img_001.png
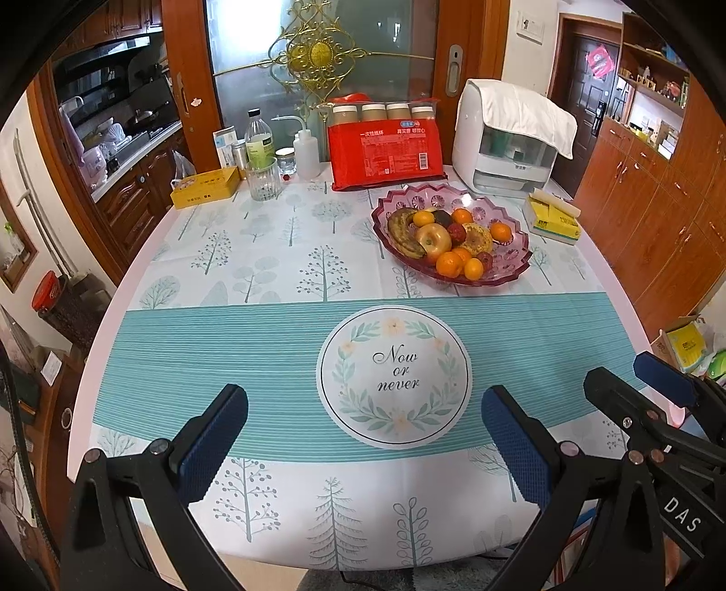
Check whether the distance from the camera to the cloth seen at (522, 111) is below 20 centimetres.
No.

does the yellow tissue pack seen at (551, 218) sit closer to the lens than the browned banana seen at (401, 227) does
No.

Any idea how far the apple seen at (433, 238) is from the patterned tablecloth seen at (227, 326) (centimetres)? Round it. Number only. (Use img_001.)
34

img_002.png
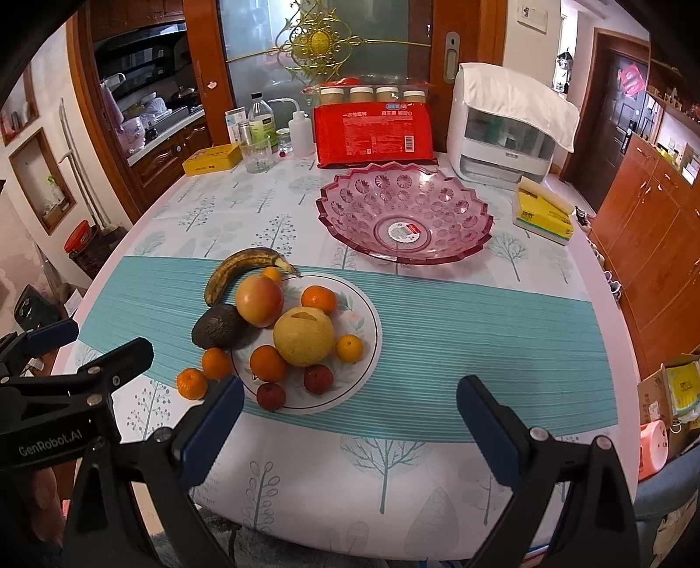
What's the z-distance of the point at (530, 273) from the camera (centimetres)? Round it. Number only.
38

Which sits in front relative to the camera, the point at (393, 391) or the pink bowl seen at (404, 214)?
point at (393, 391)

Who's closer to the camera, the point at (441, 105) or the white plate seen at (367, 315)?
white plate seen at (367, 315)

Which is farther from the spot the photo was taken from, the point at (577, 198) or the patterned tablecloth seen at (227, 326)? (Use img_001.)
point at (577, 198)

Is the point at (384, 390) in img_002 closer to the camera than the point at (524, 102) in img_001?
Yes.

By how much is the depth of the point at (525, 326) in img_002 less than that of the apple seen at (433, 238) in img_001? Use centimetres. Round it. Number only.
8

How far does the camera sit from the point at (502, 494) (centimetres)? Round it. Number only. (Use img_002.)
20

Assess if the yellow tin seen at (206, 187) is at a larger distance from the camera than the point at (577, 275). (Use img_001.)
Yes.

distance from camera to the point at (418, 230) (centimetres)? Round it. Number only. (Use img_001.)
42

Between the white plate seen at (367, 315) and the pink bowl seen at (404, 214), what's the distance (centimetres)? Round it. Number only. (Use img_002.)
23

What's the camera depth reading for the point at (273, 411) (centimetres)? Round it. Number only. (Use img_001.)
31

